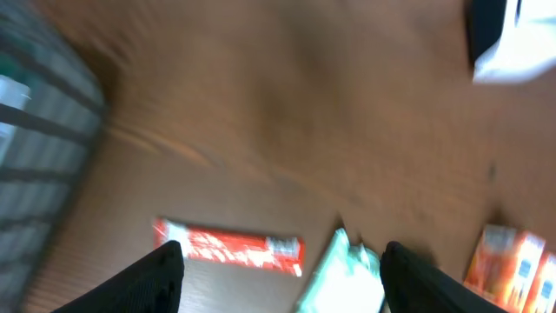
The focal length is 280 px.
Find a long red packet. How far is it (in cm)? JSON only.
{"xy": [265, 252], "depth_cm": 30.5}
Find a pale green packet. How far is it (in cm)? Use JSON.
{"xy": [344, 290], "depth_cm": 31.0}
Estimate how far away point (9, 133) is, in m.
0.168
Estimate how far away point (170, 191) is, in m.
0.304
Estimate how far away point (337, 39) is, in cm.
34.9
